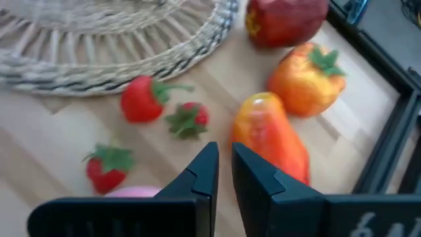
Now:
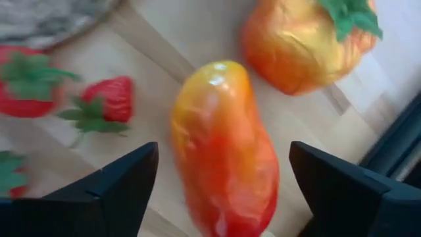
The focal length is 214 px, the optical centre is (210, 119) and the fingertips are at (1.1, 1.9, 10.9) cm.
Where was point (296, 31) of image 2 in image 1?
[303, 75]
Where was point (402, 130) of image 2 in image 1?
[381, 153]
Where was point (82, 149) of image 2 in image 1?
[166, 151]
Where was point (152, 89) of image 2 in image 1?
[213, 113]
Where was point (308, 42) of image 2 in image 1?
[311, 80]
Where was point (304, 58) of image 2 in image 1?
[310, 89]
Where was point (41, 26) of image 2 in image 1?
[157, 72]
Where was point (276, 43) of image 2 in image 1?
[293, 81]
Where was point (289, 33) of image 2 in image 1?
[300, 76]
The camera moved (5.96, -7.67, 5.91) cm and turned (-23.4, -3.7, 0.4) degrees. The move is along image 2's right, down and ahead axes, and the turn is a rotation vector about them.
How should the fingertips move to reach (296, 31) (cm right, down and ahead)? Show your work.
In image 1: (303, 75)
Lens distortion: small
Without the rotation = (303, 75) rotated by (23.4, 3.7, -0.4) degrees = (340, -36)
Disparity in y = -36 − 31 = -67 px
Pixels from centre = -36 − 119 = -155 px
Depth = (focal length × move down − pixels from centre × move ahead) / disparity = (214 × (-7.67) − (-155) × 5.91) / (-67) = (-1641.38 − (-916.05)) / (-67) = -725.33 / (-67) = 10.8 cm
Right of the camera = (x − centre x) × depth / focal length = (296 − 210) × 10.8 / 214 = 4.3 cm
Down from the camera = (y − centre y) × depth / focal length = (31 − 119) × 10.8 / 214 = -4.4 cm
Offset = (right, down, depth) − fingertips = (4.3, -4.4, 10.8) − (1.1, 1.9, 10.9) = (3.2, -6.3, -0.1) cm
Would closing now pinch that exact spot? no
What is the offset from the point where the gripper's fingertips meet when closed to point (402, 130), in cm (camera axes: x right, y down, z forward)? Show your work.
In image 1: (381, 153)
Lens distortion: small
Without the rotation = (381, 153) rotated by (23.4, 3.7, -0.4) degrees = (409, 62)
Disparity in y = 62 − 130 = -68 px
Pixels from centre = 62 − 119 = -57 px
Depth = (focal length × move down − pixels from centre × move ahead) / disparity = (214 × (-7.67) − (-57) × 5.91) / (-68) = (-1641.38 − (-336.87)) / (-68) = -1304.51 / (-68) = 19.2 cm
Right of the camera ≈ 17.5 cm
Down from the camera ≈ 1.0 cm
Offset = (right, down, depth) − fingertips = (17.5, 1.0, 19.2) − (1.1, 1.9, 10.9) = (16.4, -0.9, 8.3) cm
Would closing now pinch that exact spot? no
